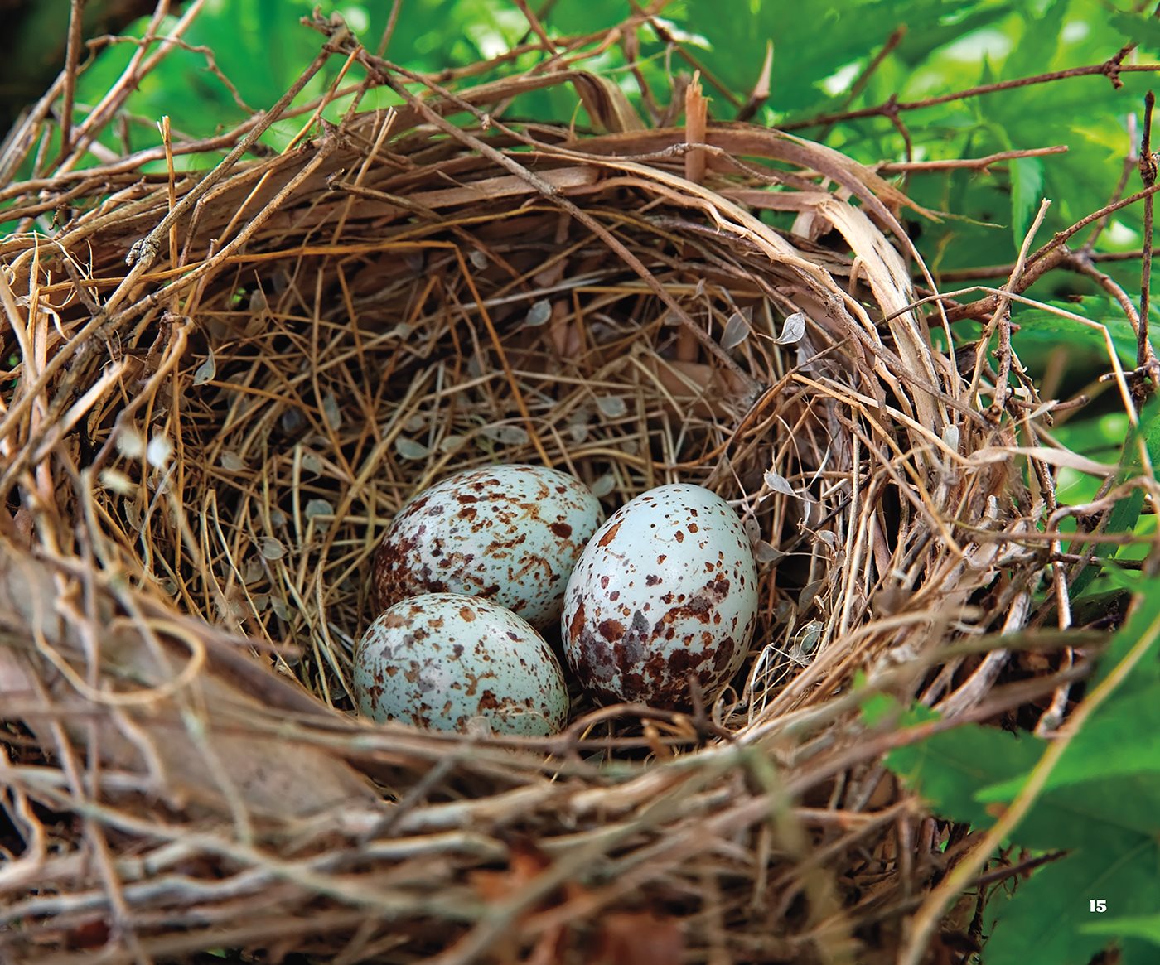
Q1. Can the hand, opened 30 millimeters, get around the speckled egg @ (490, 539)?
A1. yes

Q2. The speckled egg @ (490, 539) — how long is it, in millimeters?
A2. Estimated 28 millimeters.

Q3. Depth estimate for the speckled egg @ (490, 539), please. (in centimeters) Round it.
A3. I'd say 17 centimeters.

